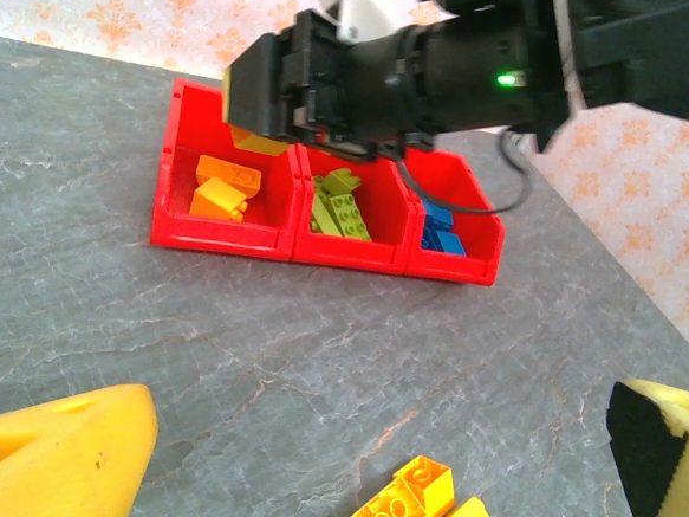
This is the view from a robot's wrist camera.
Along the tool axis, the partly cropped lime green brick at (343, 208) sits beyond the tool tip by 389 mm.
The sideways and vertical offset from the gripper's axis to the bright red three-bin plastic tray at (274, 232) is 94 mm to the left and 109 mm down.
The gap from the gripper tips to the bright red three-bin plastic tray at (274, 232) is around 338 mm.
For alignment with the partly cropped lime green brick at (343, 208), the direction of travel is left.
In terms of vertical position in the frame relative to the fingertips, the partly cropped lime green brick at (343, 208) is further up.
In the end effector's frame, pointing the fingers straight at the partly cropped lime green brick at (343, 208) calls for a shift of 38 mm to the left and 120 mm down.
